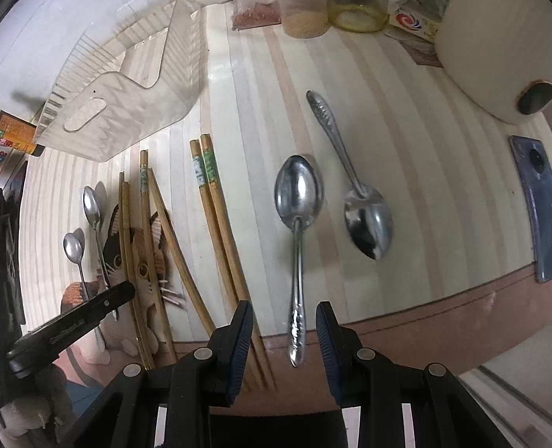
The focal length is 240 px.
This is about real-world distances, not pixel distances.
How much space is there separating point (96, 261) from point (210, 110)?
0.21m

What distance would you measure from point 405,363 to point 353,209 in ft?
0.44

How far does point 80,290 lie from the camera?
0.23 metres

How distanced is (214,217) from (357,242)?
0.385 feet

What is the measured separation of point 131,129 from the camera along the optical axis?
0.695 ft

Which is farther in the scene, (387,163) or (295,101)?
(295,101)

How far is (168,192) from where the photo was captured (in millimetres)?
216

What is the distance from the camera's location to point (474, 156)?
0.16 meters

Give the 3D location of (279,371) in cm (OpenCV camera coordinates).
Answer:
(0.2, 12.0, 17.1)

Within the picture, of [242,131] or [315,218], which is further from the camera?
[242,131]

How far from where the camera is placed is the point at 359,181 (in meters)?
0.17

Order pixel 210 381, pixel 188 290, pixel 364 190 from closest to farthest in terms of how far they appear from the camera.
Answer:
pixel 210 381 < pixel 364 190 < pixel 188 290

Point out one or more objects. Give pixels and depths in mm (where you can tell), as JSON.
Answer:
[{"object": "clear plastic utensil basket", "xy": [128, 86]}, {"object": "steel spoon", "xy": [296, 215], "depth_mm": 181}, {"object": "white appliance", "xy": [500, 47]}, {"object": "striped table", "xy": [422, 157], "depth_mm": 174}, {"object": "sauce bottle", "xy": [12, 134]}, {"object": "blue phone", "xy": [541, 204]}]

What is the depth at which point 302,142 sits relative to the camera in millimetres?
196

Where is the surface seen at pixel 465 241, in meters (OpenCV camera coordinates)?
(0.157, 0.011, 0.156)

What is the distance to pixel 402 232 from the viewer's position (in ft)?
0.56

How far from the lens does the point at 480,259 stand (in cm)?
15.0

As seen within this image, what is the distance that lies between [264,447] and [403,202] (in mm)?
259
